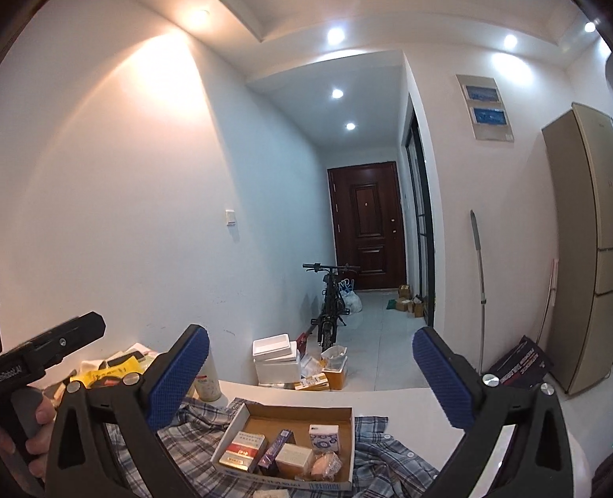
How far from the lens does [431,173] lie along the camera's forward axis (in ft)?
4.524

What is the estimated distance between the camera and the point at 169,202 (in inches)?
38.09

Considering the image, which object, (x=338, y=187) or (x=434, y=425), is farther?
(x=338, y=187)

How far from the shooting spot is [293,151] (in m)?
2.574

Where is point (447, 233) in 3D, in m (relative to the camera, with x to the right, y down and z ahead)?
(0.827, -0.094, 1.255)

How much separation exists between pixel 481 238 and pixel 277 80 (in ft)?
6.097

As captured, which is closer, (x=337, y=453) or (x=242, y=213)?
(x=337, y=453)

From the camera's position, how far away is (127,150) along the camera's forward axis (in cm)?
72.1

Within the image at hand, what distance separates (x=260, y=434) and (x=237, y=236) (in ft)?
4.065

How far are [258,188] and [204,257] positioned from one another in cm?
79.4

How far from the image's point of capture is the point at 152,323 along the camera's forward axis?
81.9cm

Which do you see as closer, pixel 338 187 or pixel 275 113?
pixel 275 113

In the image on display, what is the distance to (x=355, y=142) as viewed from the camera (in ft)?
11.425

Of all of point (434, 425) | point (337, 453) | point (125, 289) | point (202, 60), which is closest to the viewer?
point (337, 453)

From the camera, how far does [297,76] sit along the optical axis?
1.579 metres

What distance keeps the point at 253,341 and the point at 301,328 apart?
96.2 cm

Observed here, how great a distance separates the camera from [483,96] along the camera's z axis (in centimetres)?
104.3

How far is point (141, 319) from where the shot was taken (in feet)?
2.530

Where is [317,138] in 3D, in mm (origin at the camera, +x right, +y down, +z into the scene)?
(150, -1595, 3249)

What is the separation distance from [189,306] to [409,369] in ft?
5.385

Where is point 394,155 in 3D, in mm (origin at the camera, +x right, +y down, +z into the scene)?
(1470, -1587, 3698)

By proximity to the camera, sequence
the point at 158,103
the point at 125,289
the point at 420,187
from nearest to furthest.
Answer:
the point at 125,289 < the point at 158,103 < the point at 420,187

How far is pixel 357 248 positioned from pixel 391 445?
3.854m
